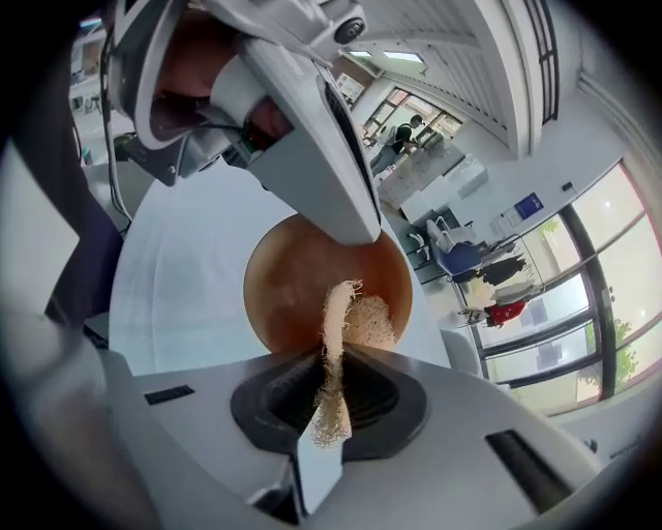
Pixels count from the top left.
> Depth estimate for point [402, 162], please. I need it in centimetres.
283.3 centimetres
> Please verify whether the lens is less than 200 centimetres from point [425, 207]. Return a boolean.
false
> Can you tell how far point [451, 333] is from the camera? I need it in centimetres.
40.2 centimetres
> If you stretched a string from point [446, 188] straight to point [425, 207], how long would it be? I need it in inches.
19.8 inches
